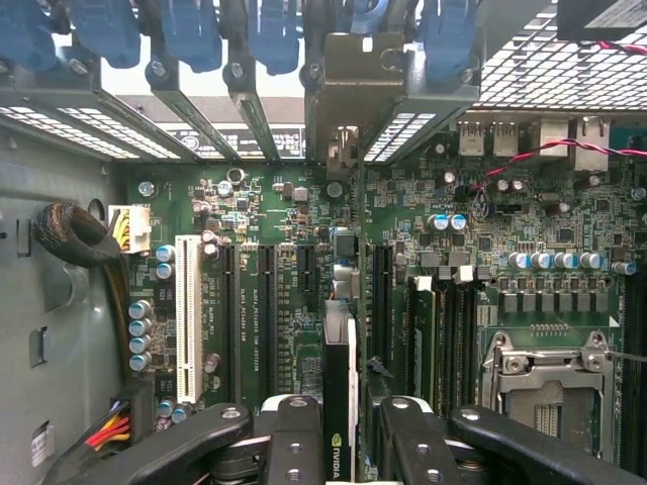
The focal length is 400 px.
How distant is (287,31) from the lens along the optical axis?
0.093 meters

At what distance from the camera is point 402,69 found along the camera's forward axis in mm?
104

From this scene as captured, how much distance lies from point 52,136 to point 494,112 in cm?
18.7

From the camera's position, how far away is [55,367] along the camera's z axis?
0.534 feet

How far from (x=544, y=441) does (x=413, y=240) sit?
0.451ft

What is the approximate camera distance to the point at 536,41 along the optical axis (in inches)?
4.52

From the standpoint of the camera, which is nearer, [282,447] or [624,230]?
[282,447]

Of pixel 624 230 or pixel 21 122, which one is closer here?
pixel 21 122

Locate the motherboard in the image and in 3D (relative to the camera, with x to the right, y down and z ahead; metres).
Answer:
[273,293], at (-0.026, 0.025, 0.213)

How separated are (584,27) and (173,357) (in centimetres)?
21.6

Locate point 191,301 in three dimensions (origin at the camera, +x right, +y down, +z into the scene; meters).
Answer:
(-0.067, 0.028, 0.202)

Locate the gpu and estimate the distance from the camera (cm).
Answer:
(340, 388), 12.5 cm

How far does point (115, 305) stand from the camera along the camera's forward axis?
0.205 meters

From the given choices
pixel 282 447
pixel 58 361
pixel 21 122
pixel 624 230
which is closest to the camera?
pixel 282 447

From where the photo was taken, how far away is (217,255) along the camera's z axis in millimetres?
209

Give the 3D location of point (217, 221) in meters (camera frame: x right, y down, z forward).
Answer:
(-0.056, -0.014, 0.212)

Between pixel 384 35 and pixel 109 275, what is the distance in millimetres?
171

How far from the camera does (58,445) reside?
0.165 m

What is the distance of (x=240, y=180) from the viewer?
21.3 cm
